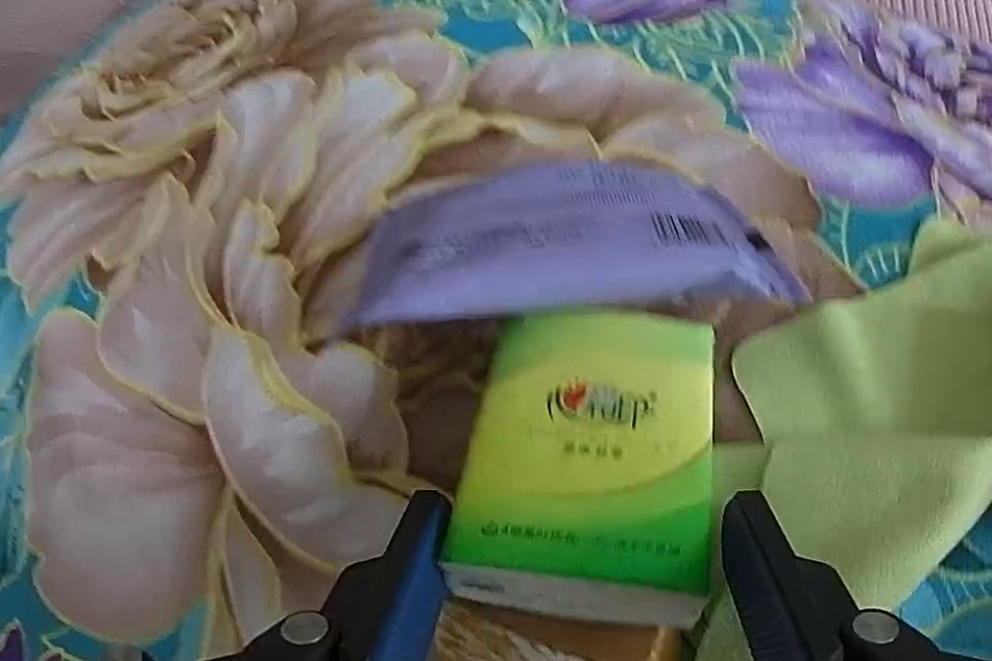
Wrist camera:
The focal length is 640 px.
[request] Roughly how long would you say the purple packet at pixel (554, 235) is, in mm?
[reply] 93 millimeters
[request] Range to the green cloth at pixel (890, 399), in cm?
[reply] 14.6 centimeters
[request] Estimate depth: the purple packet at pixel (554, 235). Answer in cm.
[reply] 13.6 centimeters
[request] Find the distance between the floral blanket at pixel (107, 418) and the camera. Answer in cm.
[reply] 15.2 centimeters
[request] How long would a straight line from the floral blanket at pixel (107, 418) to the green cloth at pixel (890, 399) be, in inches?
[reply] 8.6 inches
